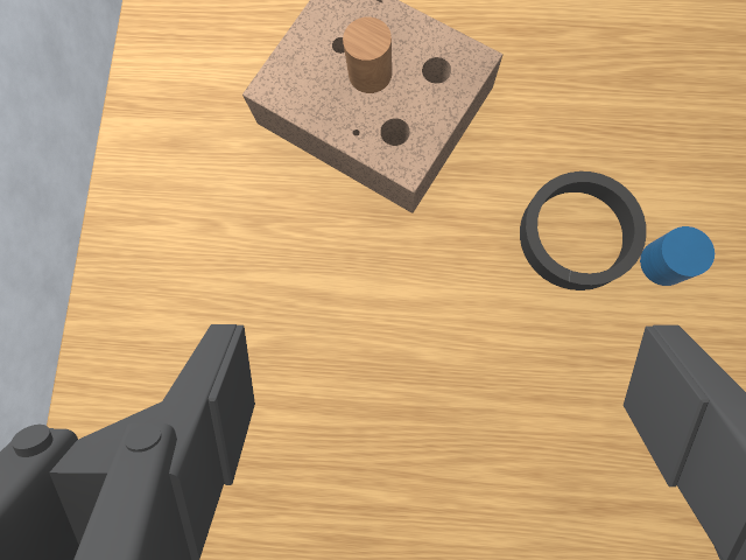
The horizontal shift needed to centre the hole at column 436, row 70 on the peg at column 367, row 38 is 5.3 cm.
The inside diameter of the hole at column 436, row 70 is 2.3 cm.
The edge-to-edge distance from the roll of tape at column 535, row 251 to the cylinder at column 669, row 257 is 0.7 cm.
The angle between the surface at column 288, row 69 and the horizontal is 0 degrees.
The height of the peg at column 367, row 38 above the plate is 4.5 cm.
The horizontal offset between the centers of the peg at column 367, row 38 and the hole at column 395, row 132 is 5.5 cm.
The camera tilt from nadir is 12 degrees.
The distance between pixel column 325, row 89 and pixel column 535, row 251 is 21.3 cm.
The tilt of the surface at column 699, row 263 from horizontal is 0 degrees.
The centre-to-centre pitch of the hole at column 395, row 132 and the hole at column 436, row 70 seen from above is 6.3 cm.
